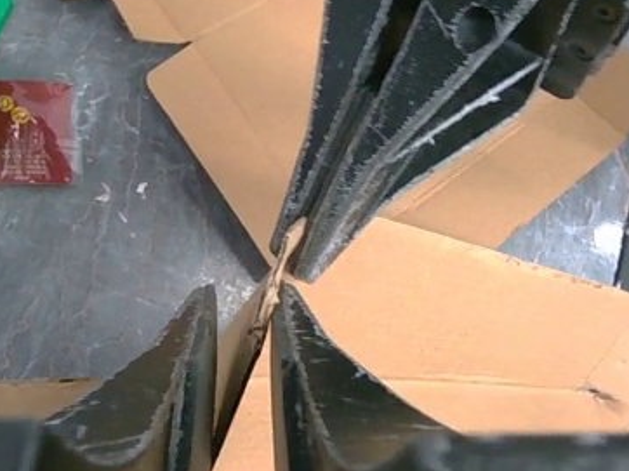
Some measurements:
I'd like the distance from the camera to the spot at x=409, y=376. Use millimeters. The depth is 264 millimeters.
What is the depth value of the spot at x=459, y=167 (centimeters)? Close to 51.9 centimeters.
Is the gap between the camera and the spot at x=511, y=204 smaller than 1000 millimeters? Yes
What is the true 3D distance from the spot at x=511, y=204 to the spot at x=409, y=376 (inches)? 11.5 inches or so.
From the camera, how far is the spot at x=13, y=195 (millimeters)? It's roughly 406 millimeters from the lens.
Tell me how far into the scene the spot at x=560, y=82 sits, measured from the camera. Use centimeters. The camera is 18.1 centimeters from the spot at x=560, y=82.
